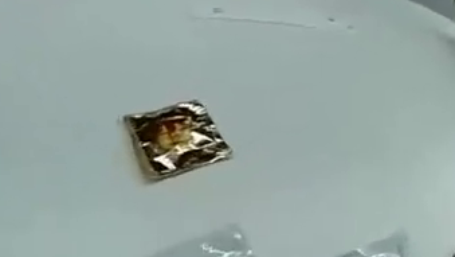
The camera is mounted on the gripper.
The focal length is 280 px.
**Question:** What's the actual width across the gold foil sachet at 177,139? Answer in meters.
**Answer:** About 0.062 m.

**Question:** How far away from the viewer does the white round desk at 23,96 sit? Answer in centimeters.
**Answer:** It's roughly 22.8 cm from the lens.

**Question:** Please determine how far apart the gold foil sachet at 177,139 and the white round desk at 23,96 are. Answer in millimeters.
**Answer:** The distance is about 154 mm.

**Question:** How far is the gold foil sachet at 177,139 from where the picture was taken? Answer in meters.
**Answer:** Around 0.201 m.

